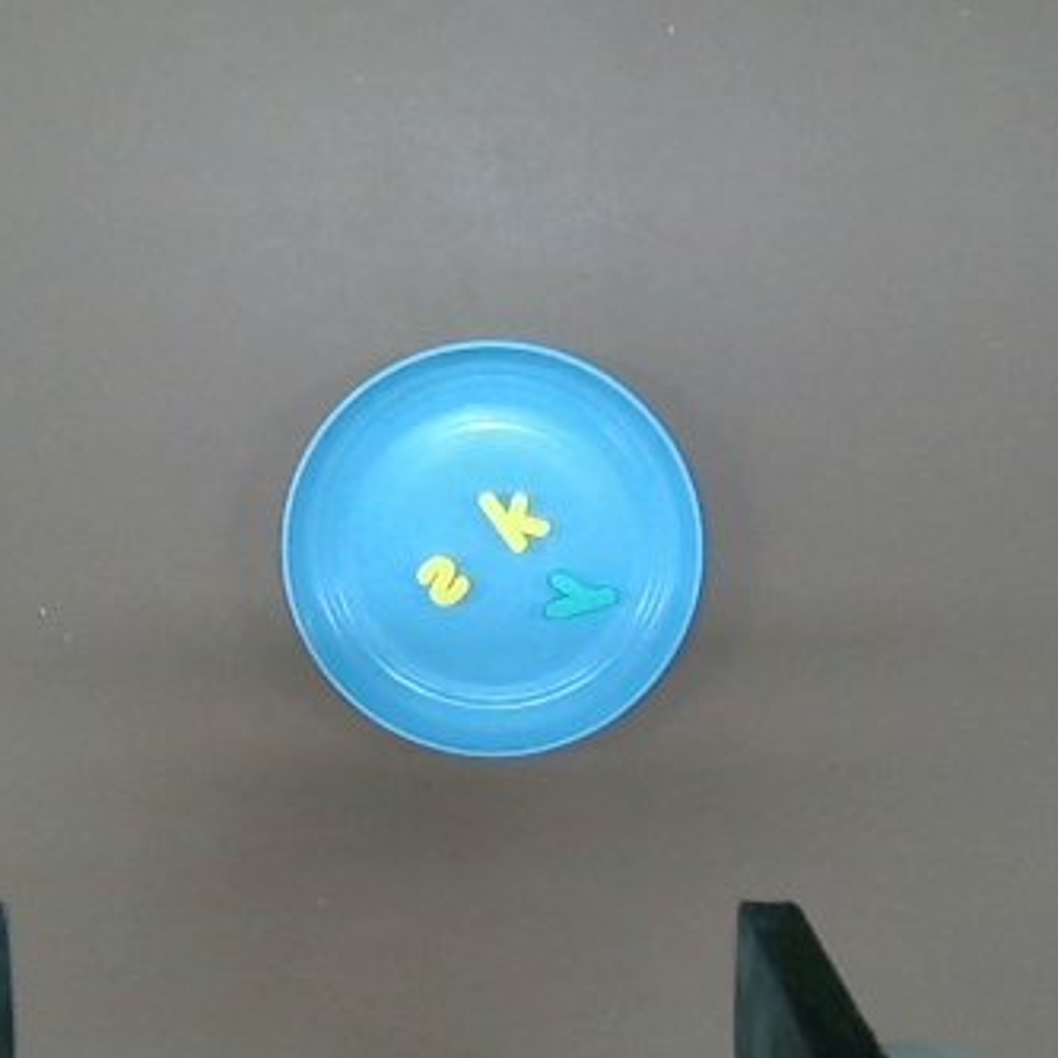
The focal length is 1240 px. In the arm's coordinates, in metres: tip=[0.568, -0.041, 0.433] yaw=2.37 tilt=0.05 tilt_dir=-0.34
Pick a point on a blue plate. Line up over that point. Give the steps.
Blue plate: at (490, 522)
Going straight down, the gripper lands at: (474, 496)
Gap right in the image ~ 0.007 m
Gap up in the image ~ -0.013 m
Image right, in the arm's axes = (cos(yaw), sin(yaw)) = (cos(2.37), sin(2.37)) = (-0.717, 0.697)
Image up, in the arm's axes = (-sin(yaw), cos(yaw)) = (-0.697, -0.717)
Move = gap right * image right + gap up * image up = 0.007 * (-0.717, 0.697) + (-0.013) * (-0.697, -0.717) = (0.004, 0.014) m
New position = tip + move = (0.568, -0.041) + (0.004, 0.014) = (0.572, -0.027) m
Distance to move = sqrt(0.004**2 + 0.014**2) = 0.015 m
Lined up before moving (within 0.02 m)? 0.015 < 0.02, so yes
